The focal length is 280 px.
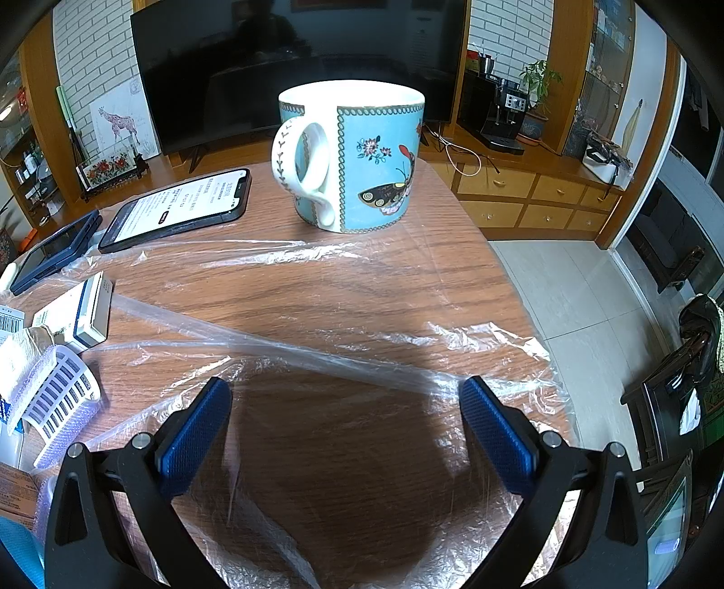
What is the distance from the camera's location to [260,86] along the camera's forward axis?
0.751m

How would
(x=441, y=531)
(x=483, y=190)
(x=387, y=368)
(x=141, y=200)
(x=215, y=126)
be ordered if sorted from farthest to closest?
(x=483, y=190), (x=215, y=126), (x=141, y=200), (x=387, y=368), (x=441, y=531)

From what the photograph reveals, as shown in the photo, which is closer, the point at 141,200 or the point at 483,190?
the point at 141,200

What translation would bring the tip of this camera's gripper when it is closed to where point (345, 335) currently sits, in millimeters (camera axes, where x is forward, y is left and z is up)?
(0, 2, 23)

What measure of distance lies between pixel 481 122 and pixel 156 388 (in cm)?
145.4

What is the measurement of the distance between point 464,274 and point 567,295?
1.526 m

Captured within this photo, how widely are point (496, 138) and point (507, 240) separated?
60.8 cm

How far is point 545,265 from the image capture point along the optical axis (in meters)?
1.305

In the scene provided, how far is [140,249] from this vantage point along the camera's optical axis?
176 mm

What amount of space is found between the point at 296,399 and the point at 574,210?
193.9 centimetres

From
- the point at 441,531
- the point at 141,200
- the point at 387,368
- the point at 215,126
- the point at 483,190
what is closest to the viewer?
the point at 441,531

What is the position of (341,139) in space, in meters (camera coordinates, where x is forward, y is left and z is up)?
(0.116, 0.003, 0.079)

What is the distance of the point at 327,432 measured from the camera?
0.103 m

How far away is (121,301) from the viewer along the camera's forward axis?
5.82 inches

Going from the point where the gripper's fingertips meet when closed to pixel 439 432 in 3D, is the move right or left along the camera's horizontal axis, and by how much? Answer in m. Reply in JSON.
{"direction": "right", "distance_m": 0.036}

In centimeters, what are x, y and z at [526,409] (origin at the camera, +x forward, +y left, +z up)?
(10.4, -8.2, -4.7)

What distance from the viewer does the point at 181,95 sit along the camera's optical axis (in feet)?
2.211

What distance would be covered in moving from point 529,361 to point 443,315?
5.2cm

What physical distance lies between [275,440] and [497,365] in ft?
0.344

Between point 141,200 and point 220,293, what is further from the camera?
point 141,200

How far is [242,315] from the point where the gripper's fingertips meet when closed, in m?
0.065

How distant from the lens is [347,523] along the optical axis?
3.23 inches

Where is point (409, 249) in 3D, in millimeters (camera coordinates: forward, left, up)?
(165, -37, 34)

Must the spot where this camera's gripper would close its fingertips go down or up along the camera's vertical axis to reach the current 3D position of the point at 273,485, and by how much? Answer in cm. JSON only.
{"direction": "down", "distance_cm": 3.3}

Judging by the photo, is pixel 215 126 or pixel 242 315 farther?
pixel 215 126

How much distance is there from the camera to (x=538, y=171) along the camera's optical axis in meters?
1.013

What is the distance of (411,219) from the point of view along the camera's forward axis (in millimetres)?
180
